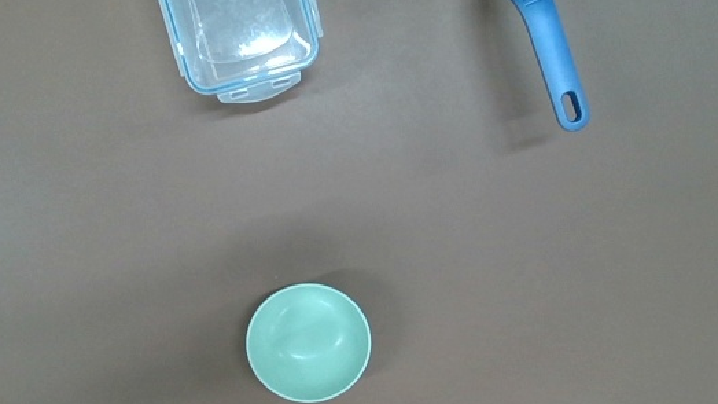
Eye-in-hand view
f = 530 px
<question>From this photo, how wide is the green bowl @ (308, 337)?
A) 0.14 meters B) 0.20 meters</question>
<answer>A</answer>
